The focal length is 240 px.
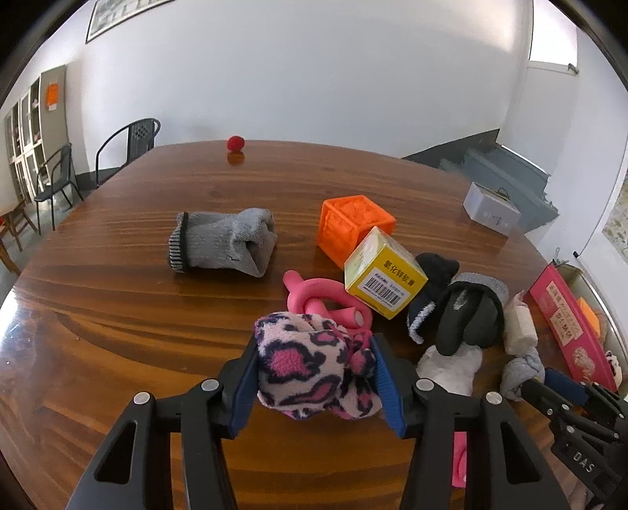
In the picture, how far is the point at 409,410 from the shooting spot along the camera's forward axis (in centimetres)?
6.4

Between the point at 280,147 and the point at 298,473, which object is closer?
the point at 298,473

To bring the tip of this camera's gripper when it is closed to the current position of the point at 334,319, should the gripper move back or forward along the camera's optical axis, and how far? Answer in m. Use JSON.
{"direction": "forward", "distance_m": 0.037}

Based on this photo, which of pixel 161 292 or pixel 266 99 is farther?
pixel 266 99

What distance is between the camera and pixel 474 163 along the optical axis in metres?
1.43

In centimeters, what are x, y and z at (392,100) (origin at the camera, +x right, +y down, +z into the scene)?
(53.5, -124.9, 132.8)

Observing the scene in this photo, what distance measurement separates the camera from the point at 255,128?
4.999 feet

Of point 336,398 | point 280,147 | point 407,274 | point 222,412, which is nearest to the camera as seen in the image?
point 222,412

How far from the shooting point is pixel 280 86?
1.30 metres

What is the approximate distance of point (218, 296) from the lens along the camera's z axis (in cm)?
19.0

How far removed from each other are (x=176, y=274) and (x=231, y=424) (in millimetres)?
182

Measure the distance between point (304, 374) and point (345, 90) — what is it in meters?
1.81

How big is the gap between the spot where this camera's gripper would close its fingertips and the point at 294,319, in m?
0.03

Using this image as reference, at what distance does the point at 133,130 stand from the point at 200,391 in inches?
83.27

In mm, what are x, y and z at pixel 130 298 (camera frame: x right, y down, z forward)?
(-169, 20, 170)

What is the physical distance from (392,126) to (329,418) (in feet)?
6.15

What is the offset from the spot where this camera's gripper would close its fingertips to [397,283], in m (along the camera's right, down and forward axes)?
(0.056, -0.029, 0.032)

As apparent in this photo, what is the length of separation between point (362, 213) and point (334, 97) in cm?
164.2

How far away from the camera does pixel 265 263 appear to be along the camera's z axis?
0.676 ft

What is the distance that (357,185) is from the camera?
0.40 m

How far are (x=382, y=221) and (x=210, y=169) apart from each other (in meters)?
0.34

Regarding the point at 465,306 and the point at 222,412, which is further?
the point at 465,306

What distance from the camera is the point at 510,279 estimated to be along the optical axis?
0.27 metres

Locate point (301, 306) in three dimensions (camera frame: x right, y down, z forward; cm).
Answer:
(-1.1, 2.2, 16.8)

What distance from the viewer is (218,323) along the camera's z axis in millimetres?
171

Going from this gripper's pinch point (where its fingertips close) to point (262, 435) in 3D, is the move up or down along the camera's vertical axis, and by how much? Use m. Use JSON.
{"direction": "down", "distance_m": 0.061}

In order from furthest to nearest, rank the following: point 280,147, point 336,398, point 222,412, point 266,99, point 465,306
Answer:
point 266,99
point 280,147
point 465,306
point 336,398
point 222,412
